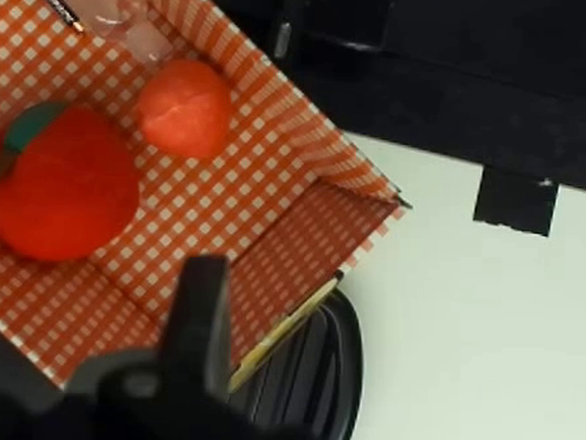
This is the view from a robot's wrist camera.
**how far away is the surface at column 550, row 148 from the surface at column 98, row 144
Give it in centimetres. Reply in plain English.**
distance from the surface at column 98, row 144 to the surface at column 550, row 148 is roughly 102.6 centimetres

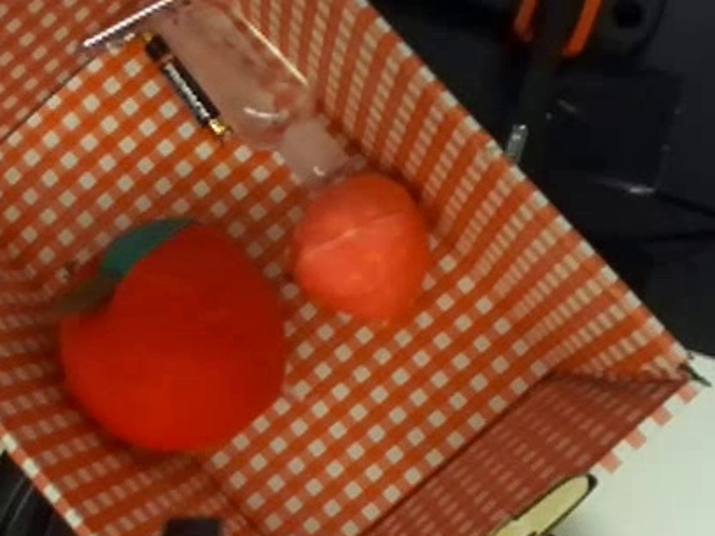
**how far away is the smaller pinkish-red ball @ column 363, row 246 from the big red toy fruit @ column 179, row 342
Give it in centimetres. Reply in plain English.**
distance from the big red toy fruit @ column 179, row 342 to the smaller pinkish-red ball @ column 363, row 246 is roughly 7.4 centimetres

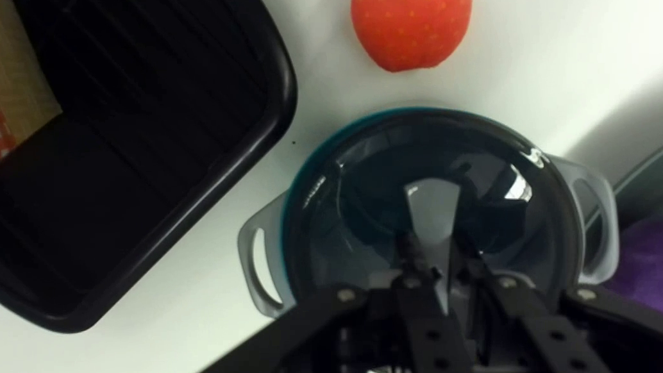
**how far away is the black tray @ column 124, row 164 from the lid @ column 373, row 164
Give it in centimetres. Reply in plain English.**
distance from the lid @ column 373, row 164 to the black tray @ column 124, row 164 is roughly 17.6 centimetres

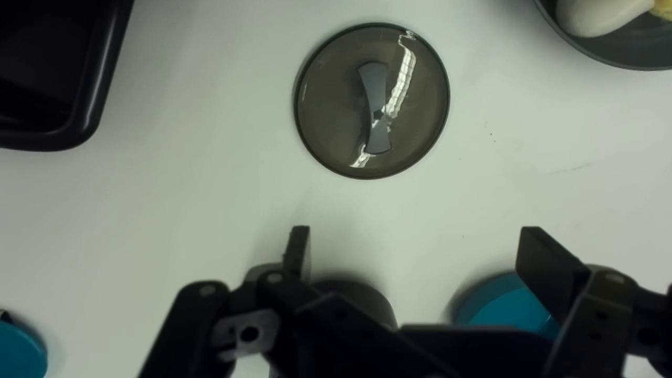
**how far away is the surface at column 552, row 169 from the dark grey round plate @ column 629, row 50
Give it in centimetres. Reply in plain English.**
distance from the dark grey round plate @ column 629, row 50 to the surface at column 552, row 169 is roughly 10.6 centimetres

